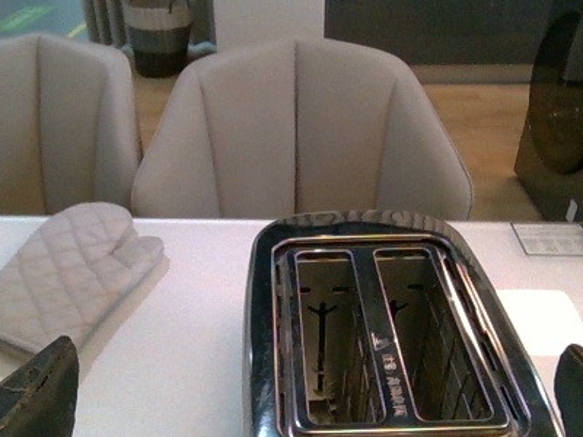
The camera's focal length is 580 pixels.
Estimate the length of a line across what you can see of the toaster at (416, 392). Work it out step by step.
True size: about 15.0 cm
Endpoints: (244, 392), (544, 392)
Apparent size = 544 - 244 = 300 px
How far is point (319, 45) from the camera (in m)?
0.898
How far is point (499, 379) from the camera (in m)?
0.302
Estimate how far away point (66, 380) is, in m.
0.094
